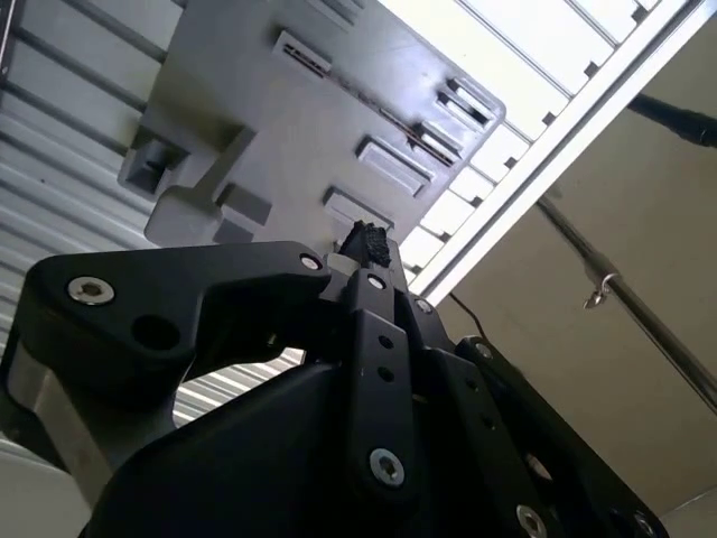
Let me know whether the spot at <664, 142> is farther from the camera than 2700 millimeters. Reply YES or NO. NO
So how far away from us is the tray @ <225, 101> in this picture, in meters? I'd say 0.310 meters.
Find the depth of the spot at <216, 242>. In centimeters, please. Roughly 33.0 centimeters.
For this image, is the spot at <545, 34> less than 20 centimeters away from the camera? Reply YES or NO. NO
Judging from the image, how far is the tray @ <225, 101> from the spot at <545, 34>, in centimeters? ~22.3 centimeters
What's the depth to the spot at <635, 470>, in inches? 76.8 inches from the camera.
